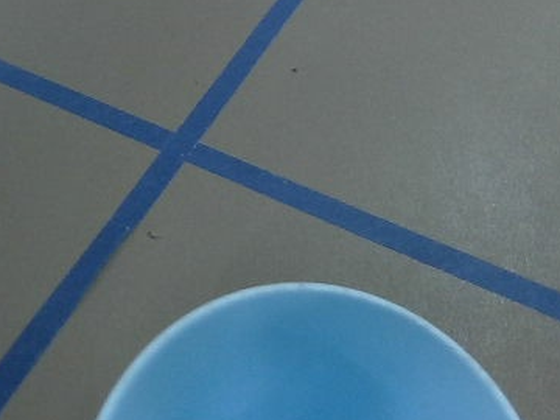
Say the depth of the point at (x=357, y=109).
The camera is 27.8 centimetres from the point at (x=357, y=109).
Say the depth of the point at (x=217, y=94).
The camera is 27.8 centimetres from the point at (x=217, y=94).
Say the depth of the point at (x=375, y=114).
The camera is 27.7 centimetres from the point at (x=375, y=114).
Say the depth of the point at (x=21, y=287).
The camera is 22.5 centimetres from the point at (x=21, y=287).
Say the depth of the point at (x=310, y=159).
The camera is 26.2 centimetres from the point at (x=310, y=159).
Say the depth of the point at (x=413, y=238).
The camera is 24.6 centimetres from the point at (x=413, y=238).
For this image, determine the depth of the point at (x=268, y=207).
I'd say 24.9 centimetres.
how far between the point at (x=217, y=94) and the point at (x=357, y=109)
5.5 centimetres or so.
